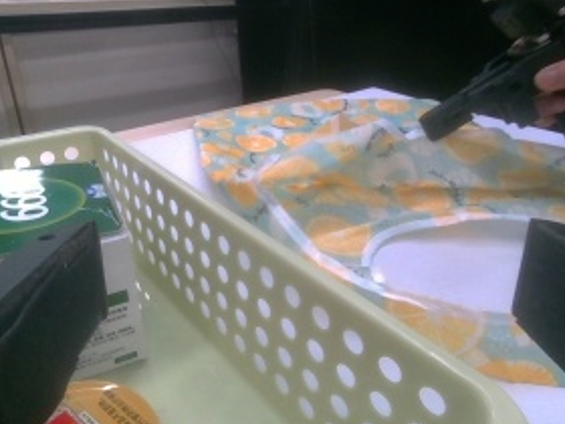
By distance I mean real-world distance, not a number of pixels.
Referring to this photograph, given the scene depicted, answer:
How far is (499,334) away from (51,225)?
0.241m

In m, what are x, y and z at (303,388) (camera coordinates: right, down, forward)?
(0.008, 0.070, 0.176)

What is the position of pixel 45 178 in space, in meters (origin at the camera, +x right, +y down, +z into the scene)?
(-0.123, -0.017, 0.221)

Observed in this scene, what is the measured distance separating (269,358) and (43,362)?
0.420ft

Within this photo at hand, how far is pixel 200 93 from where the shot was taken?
1.763 meters

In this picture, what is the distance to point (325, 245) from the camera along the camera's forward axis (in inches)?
12.55

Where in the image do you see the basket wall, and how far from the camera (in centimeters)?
(311, 338), 16.4 centimeters

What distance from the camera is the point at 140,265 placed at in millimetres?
282

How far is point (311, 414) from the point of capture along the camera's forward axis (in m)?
0.176

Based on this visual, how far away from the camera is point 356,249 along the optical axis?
1.047 feet

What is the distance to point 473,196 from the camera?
1.276ft

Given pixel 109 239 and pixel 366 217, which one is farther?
pixel 366 217

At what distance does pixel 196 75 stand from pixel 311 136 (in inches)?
53.06

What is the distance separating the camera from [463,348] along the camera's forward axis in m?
0.240

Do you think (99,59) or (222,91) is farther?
(222,91)

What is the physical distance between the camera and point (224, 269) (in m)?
0.199

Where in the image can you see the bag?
(402, 190)

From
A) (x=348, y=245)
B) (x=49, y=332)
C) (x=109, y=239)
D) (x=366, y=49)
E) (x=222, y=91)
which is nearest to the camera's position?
(x=49, y=332)

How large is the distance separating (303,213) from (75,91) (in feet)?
4.471
